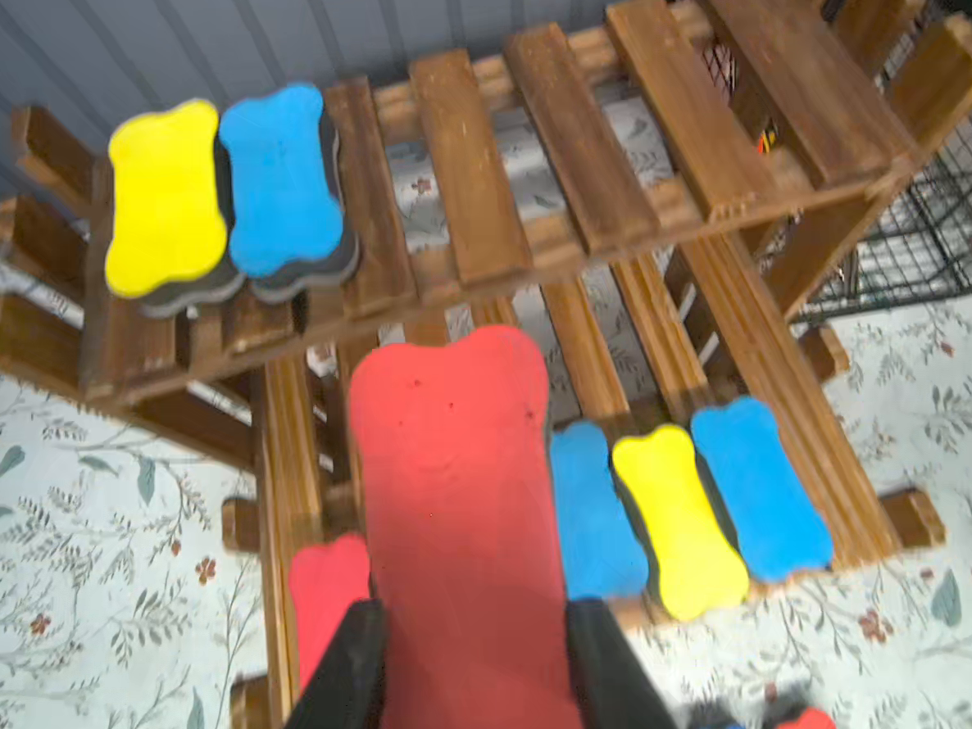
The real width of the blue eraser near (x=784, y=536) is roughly 0.033 meters.
